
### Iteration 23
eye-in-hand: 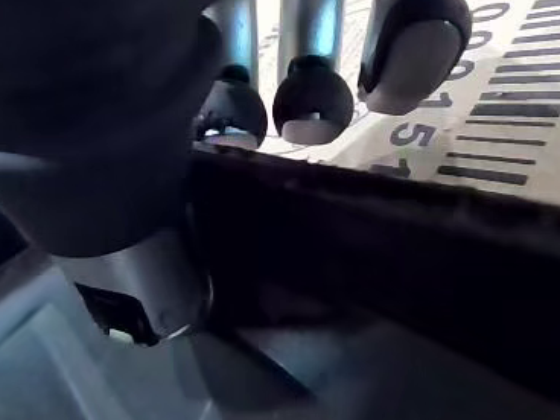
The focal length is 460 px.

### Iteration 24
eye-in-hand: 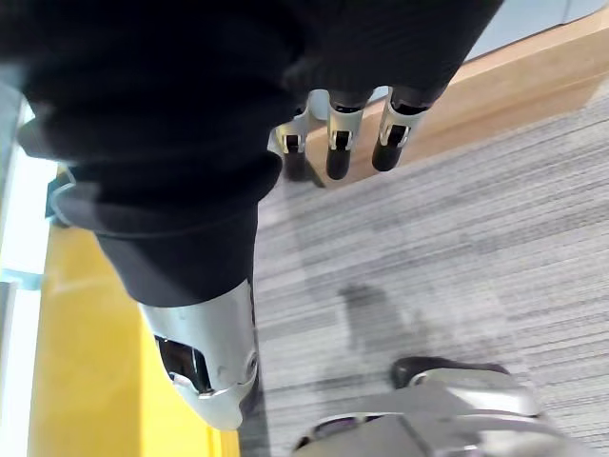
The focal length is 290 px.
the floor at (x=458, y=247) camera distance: 553 mm
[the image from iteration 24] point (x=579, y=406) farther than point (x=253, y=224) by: 364 mm
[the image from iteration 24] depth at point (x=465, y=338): 510 mm
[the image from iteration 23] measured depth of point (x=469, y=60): 126 mm
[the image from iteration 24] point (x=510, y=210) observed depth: 536 mm
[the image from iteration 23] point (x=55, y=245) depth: 68 mm
